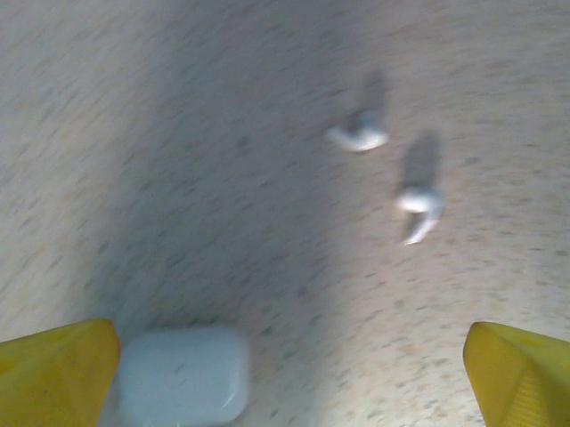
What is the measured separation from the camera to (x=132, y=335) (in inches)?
6.96

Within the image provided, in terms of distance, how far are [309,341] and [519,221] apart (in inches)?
5.59

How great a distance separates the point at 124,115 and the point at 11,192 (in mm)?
72

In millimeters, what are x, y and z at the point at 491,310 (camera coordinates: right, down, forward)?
(116, 54, 192)

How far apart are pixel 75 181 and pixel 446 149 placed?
0.212 metres

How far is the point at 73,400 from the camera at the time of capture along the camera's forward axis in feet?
0.249

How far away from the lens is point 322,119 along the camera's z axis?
203 millimetres

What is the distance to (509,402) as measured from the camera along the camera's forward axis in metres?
0.074

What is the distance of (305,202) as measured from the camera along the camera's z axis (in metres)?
0.194

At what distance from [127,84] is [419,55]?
0.177m

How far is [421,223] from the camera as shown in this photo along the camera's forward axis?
0.624ft

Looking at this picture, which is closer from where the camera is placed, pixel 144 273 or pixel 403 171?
pixel 144 273

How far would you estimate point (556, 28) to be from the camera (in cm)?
22.6

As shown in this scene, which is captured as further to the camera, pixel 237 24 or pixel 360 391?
pixel 237 24

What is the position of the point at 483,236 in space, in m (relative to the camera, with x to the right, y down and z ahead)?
(0.115, 0.013, 0.199)

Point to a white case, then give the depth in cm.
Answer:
(183,374), 15.6 cm

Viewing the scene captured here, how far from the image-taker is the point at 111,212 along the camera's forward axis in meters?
0.185
